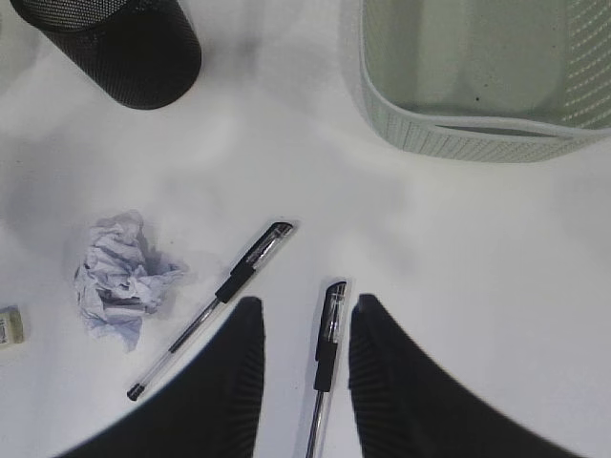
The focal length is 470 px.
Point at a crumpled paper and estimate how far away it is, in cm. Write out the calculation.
Position in the image: (119, 272)
Opposite edges: (88, 325), (146, 237)
Span in the image = sqrt((146 - 88)^2 + (325 - 237)^2) = 105 px
Actual span: about 6.9 cm
Distance = focal length * actual span / span in the image = 470 * 6.9 / 105 = 30.9 cm
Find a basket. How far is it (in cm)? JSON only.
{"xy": [477, 134], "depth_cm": 24.4}
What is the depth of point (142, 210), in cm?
33.3
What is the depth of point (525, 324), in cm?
29.4
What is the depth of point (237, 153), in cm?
33.6
